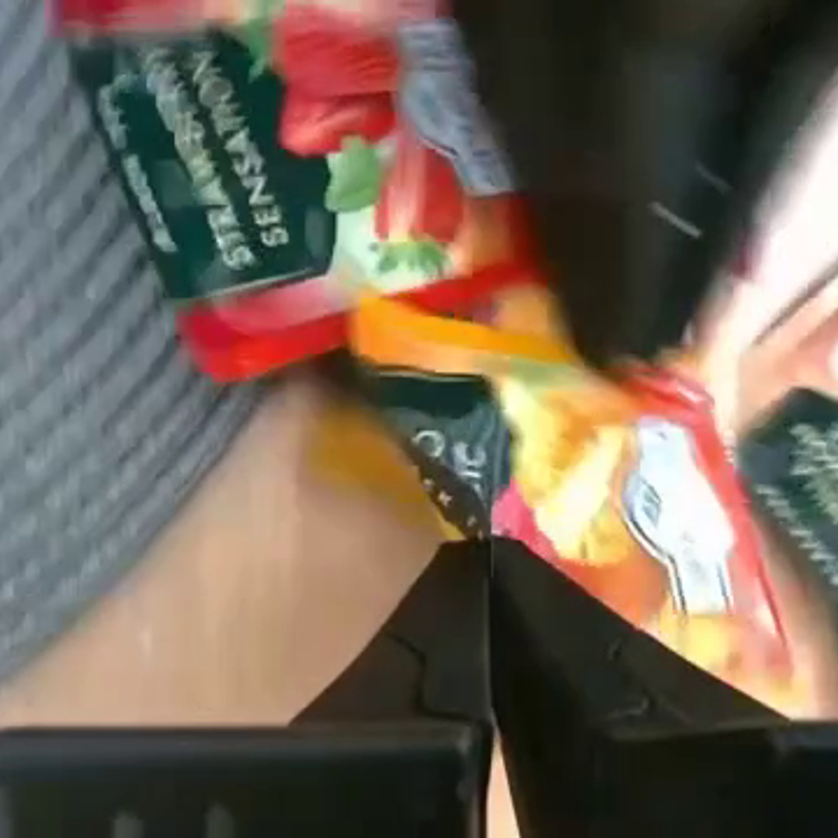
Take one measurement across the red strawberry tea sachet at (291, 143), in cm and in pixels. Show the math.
True span ≈ 5.8 cm
Endpoints: (128, 197), (469, 85)
Span in the image = √((469 − 128)² + (197 − 85)²) = 359 px
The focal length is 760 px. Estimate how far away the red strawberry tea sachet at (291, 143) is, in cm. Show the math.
Distance from the camera = focal length × true span / span in the image = 760 × 5.8 / 359 = 12.3 cm
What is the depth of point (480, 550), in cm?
10.1
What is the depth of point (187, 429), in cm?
11.2
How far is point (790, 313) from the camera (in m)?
0.158
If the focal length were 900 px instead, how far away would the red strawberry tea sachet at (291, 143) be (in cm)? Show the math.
Distance from the camera = focal length × true span / span in the image = 900 × 5.8 / 359 = 14.5 cm
